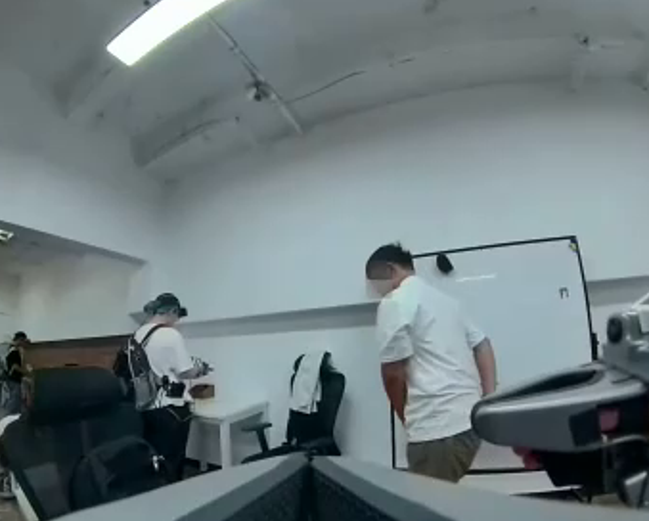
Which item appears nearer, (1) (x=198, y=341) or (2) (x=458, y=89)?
(2) (x=458, y=89)

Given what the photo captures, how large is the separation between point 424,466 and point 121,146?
3577mm

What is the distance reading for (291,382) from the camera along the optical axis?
6.996 feet

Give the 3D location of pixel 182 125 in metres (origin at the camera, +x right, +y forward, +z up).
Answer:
(-1.333, 2.564, 1.356)

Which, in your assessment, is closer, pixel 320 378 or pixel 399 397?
pixel 399 397

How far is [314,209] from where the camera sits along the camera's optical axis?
91.20 inches

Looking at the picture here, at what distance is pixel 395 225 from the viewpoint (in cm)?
206.4

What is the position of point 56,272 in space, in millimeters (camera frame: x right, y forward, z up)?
(-4513, 3771, -22)

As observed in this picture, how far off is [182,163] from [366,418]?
2994mm

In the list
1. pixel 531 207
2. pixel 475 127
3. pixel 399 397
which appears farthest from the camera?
pixel 475 127

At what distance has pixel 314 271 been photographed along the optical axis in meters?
2.188

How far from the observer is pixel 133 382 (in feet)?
4.828

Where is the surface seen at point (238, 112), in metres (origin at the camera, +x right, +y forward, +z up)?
(-0.736, 2.438, 1.344)

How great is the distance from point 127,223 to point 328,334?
2211 millimetres

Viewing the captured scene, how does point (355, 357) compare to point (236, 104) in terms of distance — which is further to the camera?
point (236, 104)

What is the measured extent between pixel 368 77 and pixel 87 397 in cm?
260.8

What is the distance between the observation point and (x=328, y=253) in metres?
2.186

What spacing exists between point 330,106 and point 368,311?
173.2 cm

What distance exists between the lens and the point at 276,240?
2.367 m

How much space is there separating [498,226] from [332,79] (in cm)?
164.3

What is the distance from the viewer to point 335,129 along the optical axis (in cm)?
245.8

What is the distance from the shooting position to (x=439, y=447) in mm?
1014

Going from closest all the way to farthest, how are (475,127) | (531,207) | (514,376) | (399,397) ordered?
(399,397) → (514,376) → (531,207) → (475,127)
